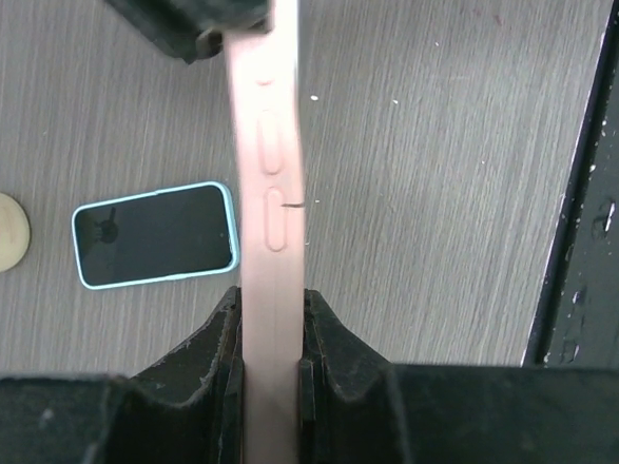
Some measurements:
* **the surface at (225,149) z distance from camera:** 376 mm
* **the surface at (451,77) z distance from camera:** 339 mm
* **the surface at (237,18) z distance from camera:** 74 mm
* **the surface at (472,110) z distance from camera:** 338 mm
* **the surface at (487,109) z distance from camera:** 336 mm
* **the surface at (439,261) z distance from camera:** 348 mm
